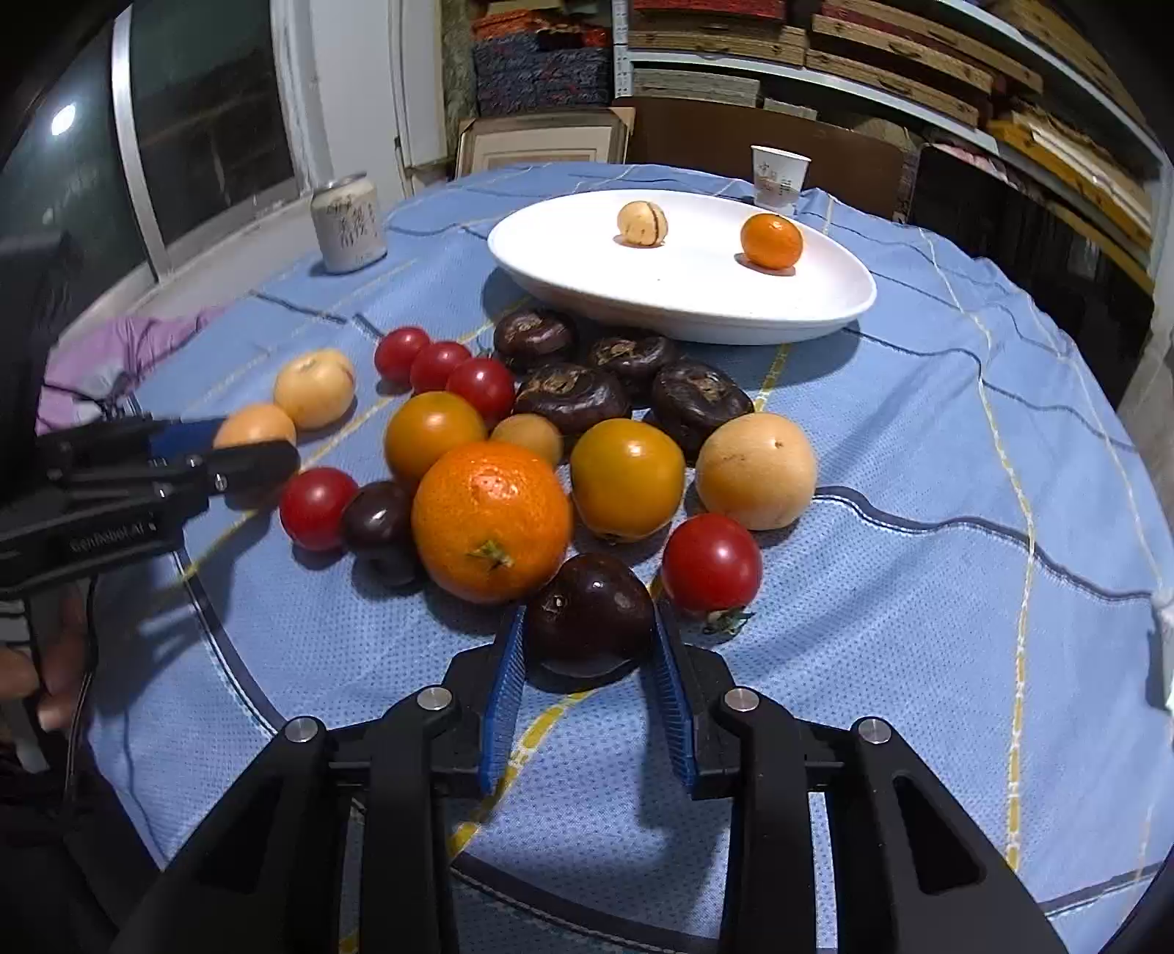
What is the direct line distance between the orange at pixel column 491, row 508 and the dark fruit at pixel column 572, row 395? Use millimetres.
73
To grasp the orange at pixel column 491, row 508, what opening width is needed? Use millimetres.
43
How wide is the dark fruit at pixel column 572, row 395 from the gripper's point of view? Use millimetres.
46
